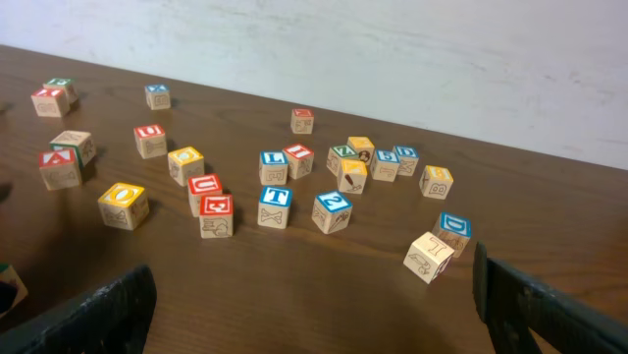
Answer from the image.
* **side shift to align with the pale block at (428, 256):** Right 0.106 m.
* **the pale block at (428, 256) approach depth from the jaw tips:** 0.163 m.
